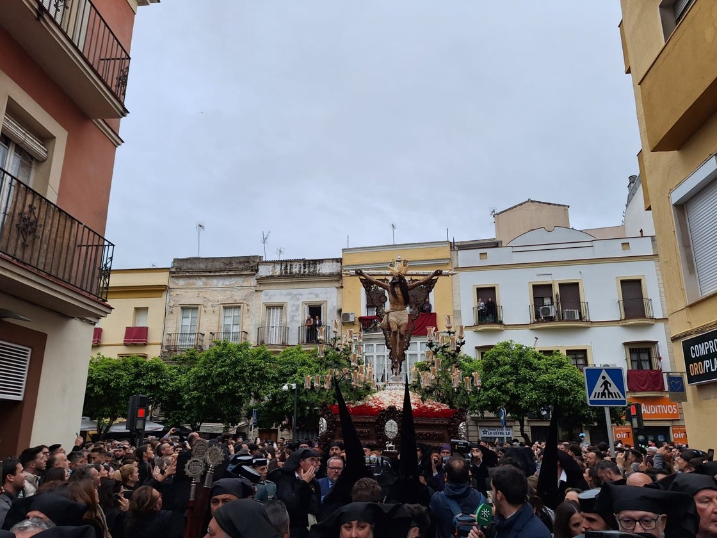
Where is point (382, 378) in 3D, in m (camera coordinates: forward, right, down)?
(17.42, 0.71, 3.25)

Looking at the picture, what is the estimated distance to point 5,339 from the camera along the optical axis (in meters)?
8.78

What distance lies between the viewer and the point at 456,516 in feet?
15.6

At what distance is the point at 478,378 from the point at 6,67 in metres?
11.4

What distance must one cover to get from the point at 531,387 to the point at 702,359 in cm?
1481

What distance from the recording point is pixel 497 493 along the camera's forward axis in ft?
13.1

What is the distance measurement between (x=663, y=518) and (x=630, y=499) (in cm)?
32

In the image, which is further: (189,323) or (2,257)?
(189,323)

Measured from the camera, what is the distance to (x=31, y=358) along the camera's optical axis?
943 centimetres

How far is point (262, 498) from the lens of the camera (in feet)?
17.1

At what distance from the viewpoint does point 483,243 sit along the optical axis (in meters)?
37.1

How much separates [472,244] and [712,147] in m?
27.8

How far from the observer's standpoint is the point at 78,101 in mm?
10558

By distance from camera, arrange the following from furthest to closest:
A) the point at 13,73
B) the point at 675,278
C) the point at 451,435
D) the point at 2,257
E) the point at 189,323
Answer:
the point at 189,323 > the point at 451,435 > the point at 675,278 > the point at 13,73 > the point at 2,257

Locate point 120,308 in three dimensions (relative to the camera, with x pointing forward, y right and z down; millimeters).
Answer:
(32466, -13092, 2168)

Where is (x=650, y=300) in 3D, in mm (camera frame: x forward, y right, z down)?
(28360, 14050, 1528)

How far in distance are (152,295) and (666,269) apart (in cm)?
2753

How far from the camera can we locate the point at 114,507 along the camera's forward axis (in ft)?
17.0

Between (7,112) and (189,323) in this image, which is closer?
(7,112)

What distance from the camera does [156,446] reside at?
10070 mm

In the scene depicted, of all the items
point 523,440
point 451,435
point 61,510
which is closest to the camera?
point 61,510

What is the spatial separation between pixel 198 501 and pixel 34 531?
1.10m

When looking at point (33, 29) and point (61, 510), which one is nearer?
point (61, 510)
